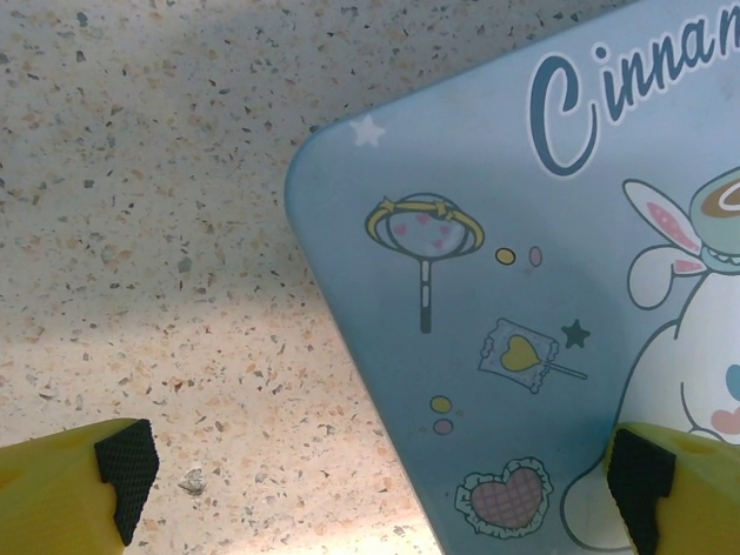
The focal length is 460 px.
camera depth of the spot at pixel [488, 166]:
8.7 centimetres.
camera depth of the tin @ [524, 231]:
8.8 centimetres.
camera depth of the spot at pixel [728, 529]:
6.3 centimetres.
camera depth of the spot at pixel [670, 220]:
9.3 centimetres.
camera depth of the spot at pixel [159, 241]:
14.8 centimetres.
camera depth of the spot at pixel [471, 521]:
9.0 centimetres.
